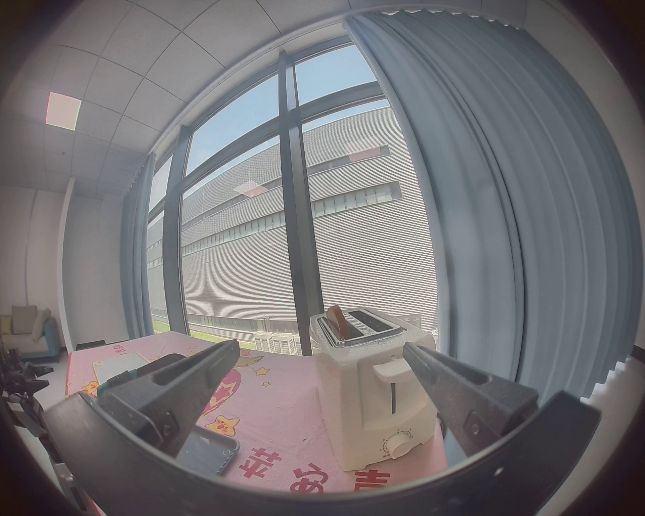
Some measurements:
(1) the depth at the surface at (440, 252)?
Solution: 441 mm or so.
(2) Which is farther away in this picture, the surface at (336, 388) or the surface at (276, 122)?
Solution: The surface at (276, 122) is deeper.
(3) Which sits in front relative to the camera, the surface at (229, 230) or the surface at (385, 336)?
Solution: It's the surface at (385, 336).
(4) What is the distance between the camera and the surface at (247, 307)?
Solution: Around 943 mm.
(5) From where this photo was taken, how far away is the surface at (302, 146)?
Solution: Roughly 810 mm.
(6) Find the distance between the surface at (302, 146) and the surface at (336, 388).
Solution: roughly 979 mm
